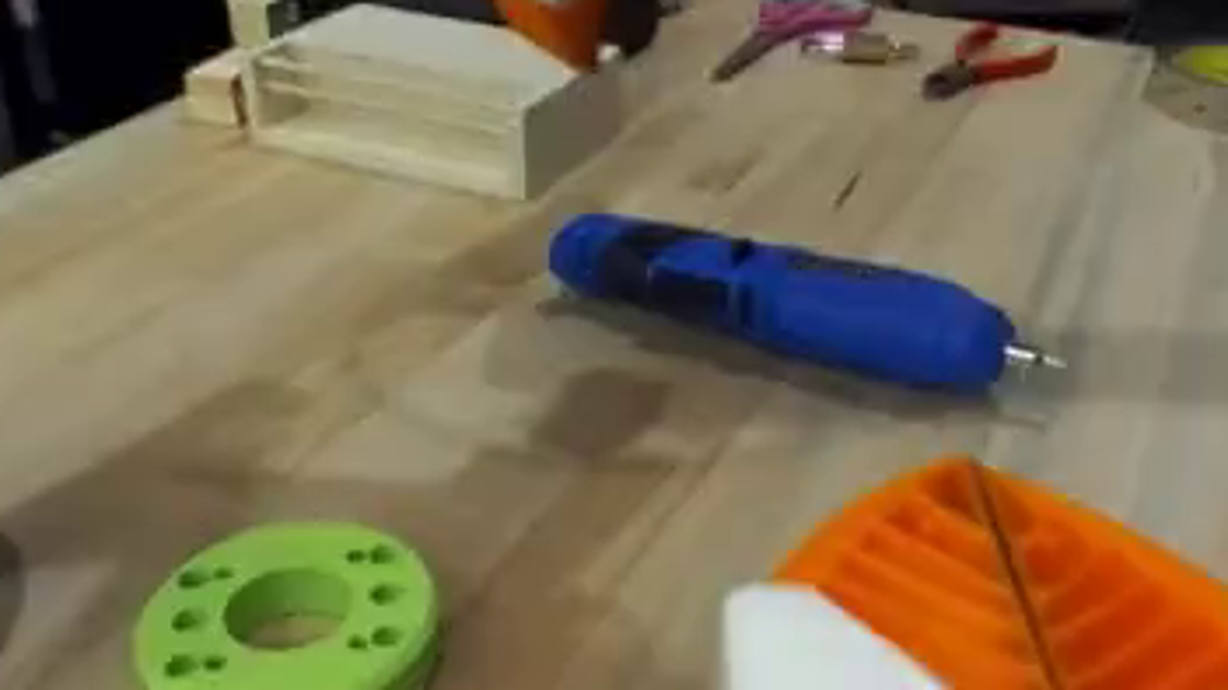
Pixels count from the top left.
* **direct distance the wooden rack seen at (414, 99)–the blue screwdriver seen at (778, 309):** 0.284 meters
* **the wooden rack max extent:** 0.216 meters
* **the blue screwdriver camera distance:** 0.524 meters
